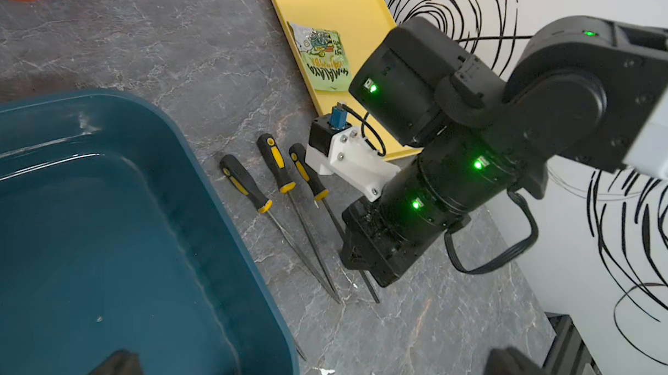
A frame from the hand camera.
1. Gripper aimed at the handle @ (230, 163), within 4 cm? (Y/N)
N
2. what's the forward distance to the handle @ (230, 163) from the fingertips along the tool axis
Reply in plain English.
Looking down the gripper's axis, the fingertips are behind the handle @ (230, 163) by 9.4 in.
